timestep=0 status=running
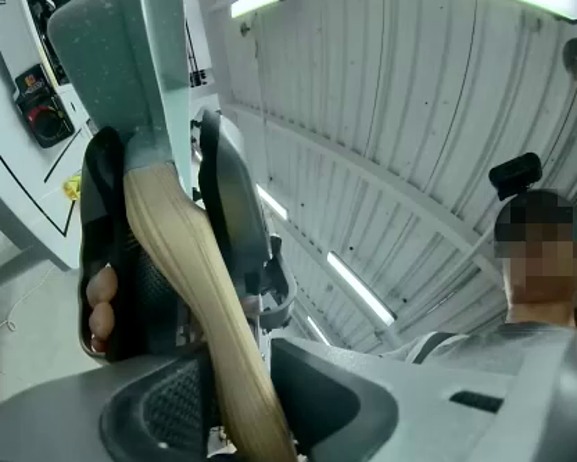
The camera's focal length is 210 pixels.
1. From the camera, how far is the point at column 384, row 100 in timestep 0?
1.70 metres.
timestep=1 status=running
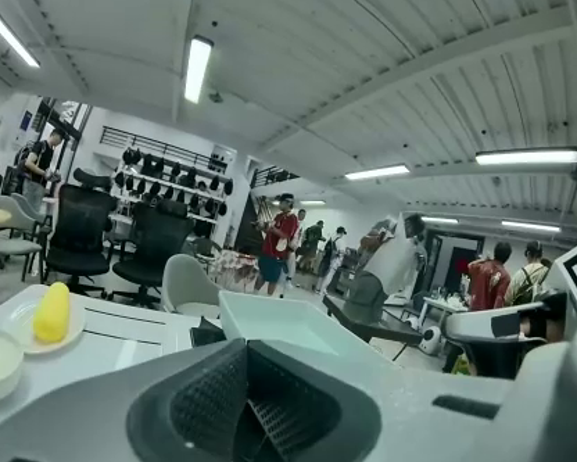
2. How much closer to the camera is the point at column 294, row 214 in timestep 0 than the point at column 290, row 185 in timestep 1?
1.57 metres.
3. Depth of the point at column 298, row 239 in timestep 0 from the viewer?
4.19 metres.
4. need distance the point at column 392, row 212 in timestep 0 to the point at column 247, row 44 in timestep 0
3.24 metres.
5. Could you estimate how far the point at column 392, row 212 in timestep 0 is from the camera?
2.23 metres.
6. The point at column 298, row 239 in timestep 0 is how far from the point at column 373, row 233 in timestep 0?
1.80 metres.
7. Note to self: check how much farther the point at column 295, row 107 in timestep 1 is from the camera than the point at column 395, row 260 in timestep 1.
1.02 metres.
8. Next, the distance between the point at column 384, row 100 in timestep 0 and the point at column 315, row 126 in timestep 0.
1.04 metres.
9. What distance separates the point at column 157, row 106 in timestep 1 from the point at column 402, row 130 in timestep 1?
3.91 metres.
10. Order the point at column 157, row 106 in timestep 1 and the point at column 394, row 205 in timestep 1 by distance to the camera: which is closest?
The point at column 157, row 106 in timestep 1.
